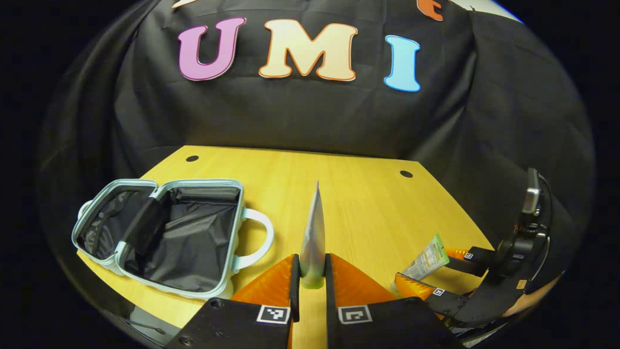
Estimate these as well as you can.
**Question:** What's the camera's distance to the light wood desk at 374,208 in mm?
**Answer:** 478mm

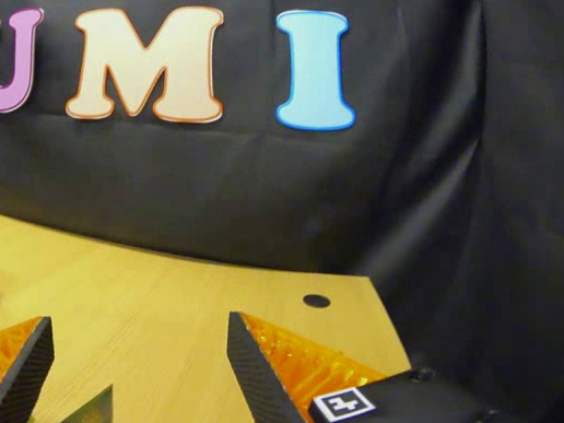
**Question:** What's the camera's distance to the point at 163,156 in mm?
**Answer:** 716mm

